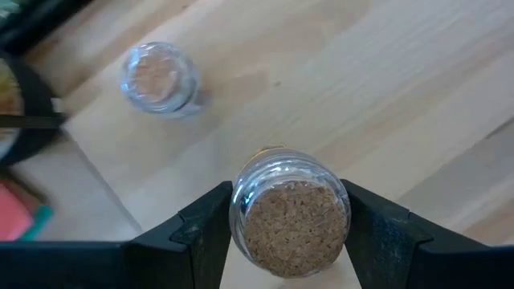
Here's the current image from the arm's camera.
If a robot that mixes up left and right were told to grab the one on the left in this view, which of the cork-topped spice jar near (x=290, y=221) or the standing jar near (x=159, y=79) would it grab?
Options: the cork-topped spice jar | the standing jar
the cork-topped spice jar
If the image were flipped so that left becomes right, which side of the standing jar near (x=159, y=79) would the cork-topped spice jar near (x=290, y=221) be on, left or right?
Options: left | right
left
